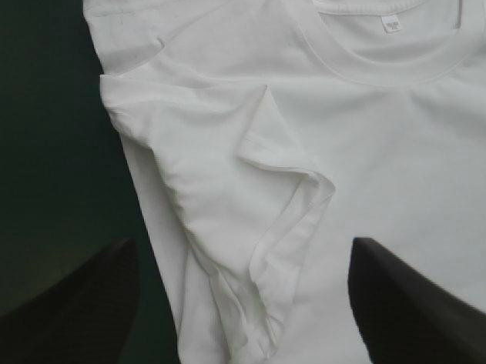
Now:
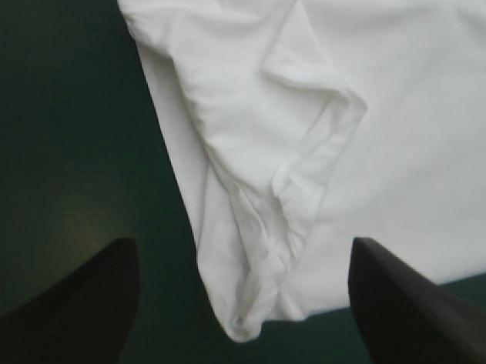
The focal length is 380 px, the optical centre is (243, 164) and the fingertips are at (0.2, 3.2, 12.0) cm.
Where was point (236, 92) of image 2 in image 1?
[213, 177]
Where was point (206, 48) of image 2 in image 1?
[184, 137]
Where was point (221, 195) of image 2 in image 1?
[201, 277]
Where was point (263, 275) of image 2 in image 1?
out of view
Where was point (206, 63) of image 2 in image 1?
[184, 151]
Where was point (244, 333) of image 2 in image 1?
out of view
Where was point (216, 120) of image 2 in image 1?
[195, 206]
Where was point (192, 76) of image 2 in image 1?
[171, 165]
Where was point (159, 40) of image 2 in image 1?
[140, 133]
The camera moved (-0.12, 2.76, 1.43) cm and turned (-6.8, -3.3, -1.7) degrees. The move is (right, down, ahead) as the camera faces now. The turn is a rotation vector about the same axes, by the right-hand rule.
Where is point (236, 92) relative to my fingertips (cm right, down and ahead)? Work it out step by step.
In image 1: (213, 177)
Lens distortion: small
Corrected for the turn = (213, 177) rotated by (6.8, 3.3, 1.7) degrees = (235, 131)
Disparity in y = 131 − 92 = 39 px
Pixels from centre = 131 − 164 = -33 px
Depth = (focal length × move down − pixels from centre × move ahead) / disparity = (380 × 2.76 − (-33) × 1.43) / 39 = (1048.8 − (-47.19)) / 39 = 1095.99 / 39 = 28.1 cm
Right of the camera = (x − centre x) × depth / focal length = (236 − 243) × 28.1 / 380 = -0.5 cm
Down from the camera = (y − centre y) × depth / focal length = (92 − 164) × 28.1 / 380 = -5.3 cm
From the fingertips = (right, down, depth) − fingertips = (-0.5, -5.3, 28.1) − (0.2, 3.2, 12.0) = (-0.7, -8.5, 16.1) cm
Between the fingers? no
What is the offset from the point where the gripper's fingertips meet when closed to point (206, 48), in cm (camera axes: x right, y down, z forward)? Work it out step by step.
In image 1: (184, 137)
Lens distortion: small
Corrected for the turn = (184, 137) rotated by (6.8, 3.3, 1.7) degrees = (207, 90)
Disparity in y = 90 − 48 = 42 px
Pixels from centre = 90 − 164 = -74 px
Depth = (focal length × move down − pixels from centre × move ahead) / disparity = (380 × 2.76 − (-74) × 1.43) / 42 = (1048.8 − (-105.82)) / 42 = 1154.62 / 42 = 27.5 cm
Right of the camera = (x − centre x) × depth / focal length = (206 − 243) × 27.5 / 380 = -2.7 cm
Down from the camera = (y − centre y) × depth / focal length = (48 − 164) × 27.5 / 380 = -8.4 cm
From the fingertips = (right, down, depth) − fingertips = (-2.7, -8.4, 27.5) − (0.2, 3.2, 12.0) = (-2.9, -11.6, 15.5) cm
Between the fingers? no
